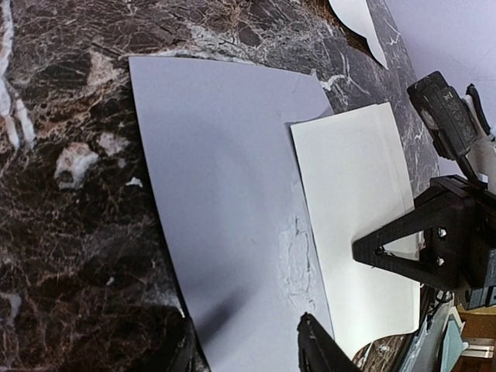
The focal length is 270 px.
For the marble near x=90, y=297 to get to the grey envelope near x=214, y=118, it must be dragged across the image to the right.
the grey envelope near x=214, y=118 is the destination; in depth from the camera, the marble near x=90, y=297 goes farther
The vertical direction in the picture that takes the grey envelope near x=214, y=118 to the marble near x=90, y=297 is down.
